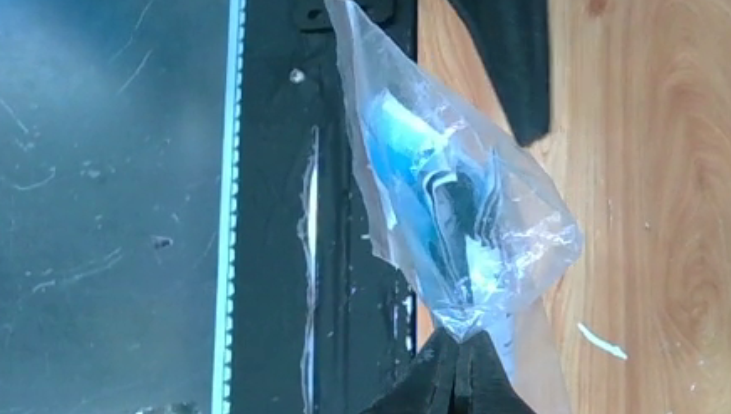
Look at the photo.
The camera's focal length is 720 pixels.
### Kindly provide the distance between the spot at column 32, row 237 and the spot at column 108, row 292.
1. 1.4 inches
2. 2.9 inches
3. 5.8 inches
4. 0.7 inches
2. 2.9 inches

### Kindly provide the distance between the spot at column 591, row 165 and the spot at column 59, row 242.
1. 26.4 inches
2. 14.2 inches
2. 14.2 inches

### Kindly provide the distance between the spot at column 468, row 263 and the spot at column 29, row 282.
1. 18.3 inches
2. 9.5 inches
1. 18.3 inches

